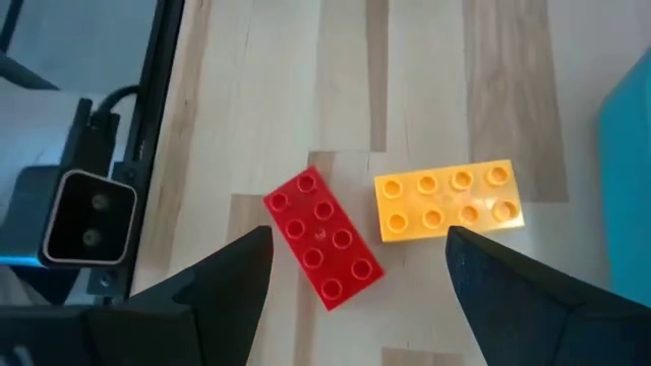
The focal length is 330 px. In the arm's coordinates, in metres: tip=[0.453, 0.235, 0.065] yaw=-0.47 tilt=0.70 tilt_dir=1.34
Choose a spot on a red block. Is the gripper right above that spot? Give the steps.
Red block: pixel (326, 237)
Going straight down, the gripper lands at: (371, 253)
Error right in the image ~ -0.020 m
Error up in the image ~ 0.007 m
Image right, in the arm's axes = (cos(yaw), sin(yaw)) = (cos(-0.47), sin(-0.47)) = (0.892, -0.453)
Image up, in the arm's axes = (-sin(yaw), cos(yaw)) = (0.453, 0.892)
Move = error right * image right + error up * image up = -0.020 * (0.892, -0.453) + 0.007 * (0.453, 0.892) = (-0.015, 0.015) m
New position = tip + move = (0.453, 0.235) + (-0.015, 0.015) = (0.438, 0.250) m
Distance to move = sqrt((-0.015)**2 + 0.015**2) = 0.021 m
Lined up (within 0.02 m)? 0.021 >= 0.02, so no
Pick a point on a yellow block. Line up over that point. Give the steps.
Yellow block: pixel (450, 198)
Going straight down, the gripper lands at: (371, 253)
Error right in the image ~ 0.035 m
Error up in the image ~ 0.022 m
Image right, in the arm's axes = (cos(yaw), sin(yaw)) = (cos(-0.47), sin(-0.47)) = (0.892, -0.453)
Image up, in the arm's axes = (-sin(yaw), cos(yaw)) = (0.453, 0.892)
Move = error right * image right + error up * image up = 0.035 * (0.892, -0.453) + 0.022 * (0.453, 0.892) = (0.041, 0.004) m
New position = tip + move = (0.453, 0.235) + (0.041, 0.004) = (0.494, 0.239) m
Distance to move = sqrt(0.041**2 + 0.004**2) = 0.041 m
Lined up already (within 0.02 m)? 0.041 >= 0.02, so no
